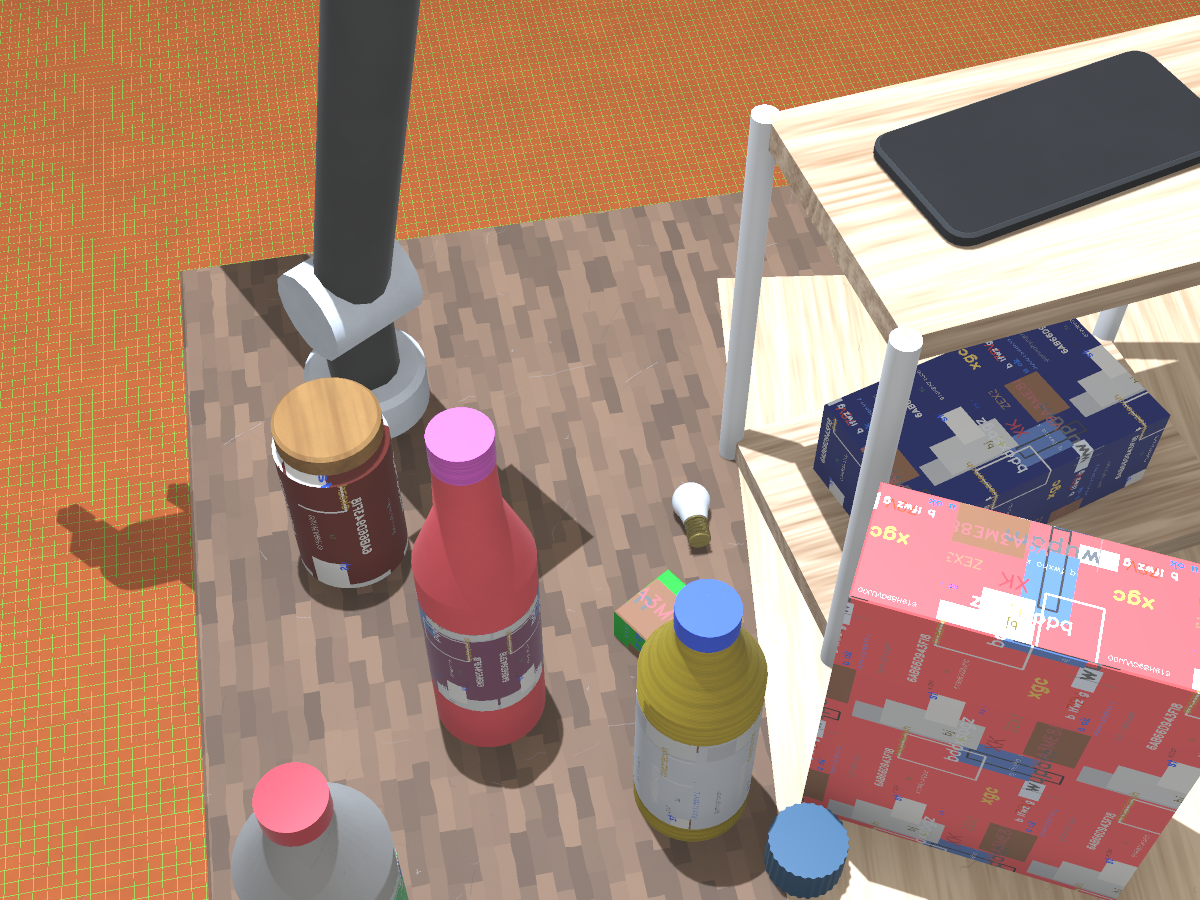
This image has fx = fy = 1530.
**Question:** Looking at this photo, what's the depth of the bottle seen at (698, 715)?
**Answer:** It's 68.9 cm away.

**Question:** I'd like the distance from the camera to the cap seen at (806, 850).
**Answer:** Roughly 75.8 cm from the viewpoint.

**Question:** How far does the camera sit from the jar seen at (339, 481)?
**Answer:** The camera is 80.1 cm from the jar seen at (339, 481).

